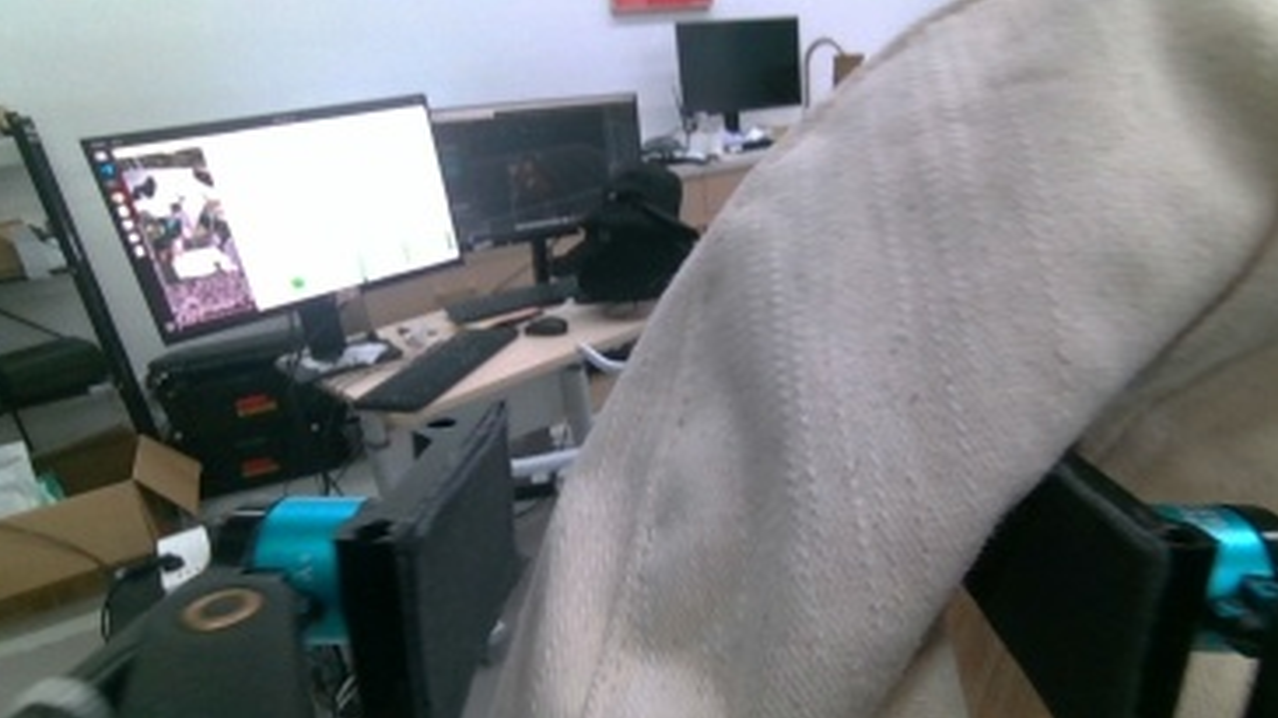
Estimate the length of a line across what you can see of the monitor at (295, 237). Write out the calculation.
True size ≈ 59.0 cm
Opposite edges: (132, 259), (448, 217)
Size in the image = √((448 − 132)² + (259 − 217)²) = 319 px
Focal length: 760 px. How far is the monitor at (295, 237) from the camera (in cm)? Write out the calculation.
Distance = focal length × true size ÷ size in the image = 760 × 59.0 ÷ 319 = 140.6 cm
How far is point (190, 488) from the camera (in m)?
2.281
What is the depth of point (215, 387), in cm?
241.4
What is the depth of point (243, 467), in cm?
253.4
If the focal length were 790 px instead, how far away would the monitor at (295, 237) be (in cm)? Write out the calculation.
Distance = focal length × true size ÷ size in the image = 790 × 59.0 ÷ 319 = 146.1 cm
